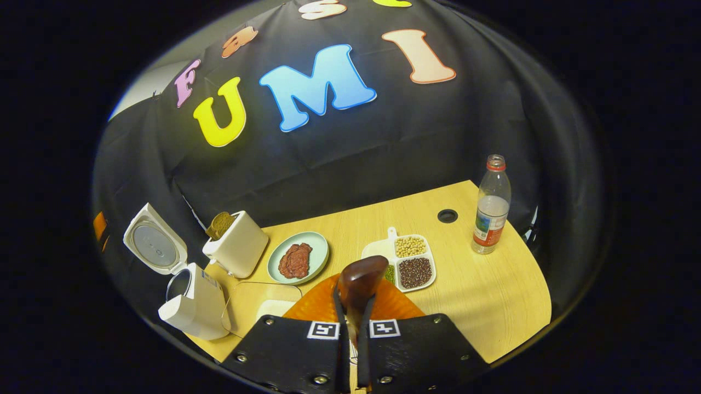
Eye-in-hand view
Q: Could you figure out which of the spot at column 214, row 204 and the spot at column 380, row 297 is farther away? Reply in plain English.
A: The spot at column 214, row 204, by depth.
